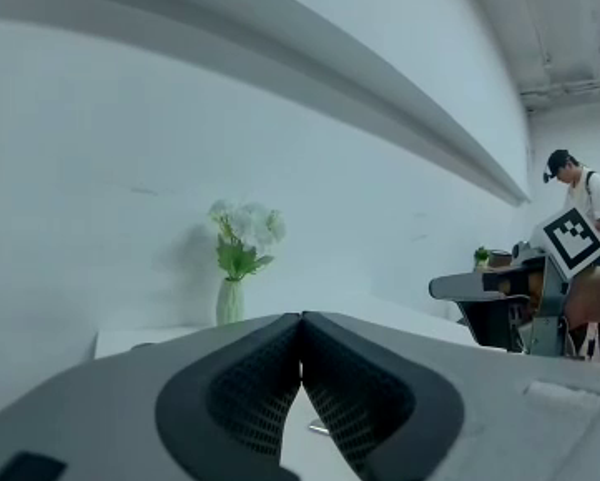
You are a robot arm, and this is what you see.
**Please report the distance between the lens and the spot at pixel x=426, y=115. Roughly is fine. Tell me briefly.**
Roughly 35 inches from the viewpoint.

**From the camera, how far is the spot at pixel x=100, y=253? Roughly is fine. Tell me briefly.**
Roughly 16 inches.

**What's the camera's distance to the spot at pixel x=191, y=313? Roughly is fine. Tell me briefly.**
About 21 inches from the camera.

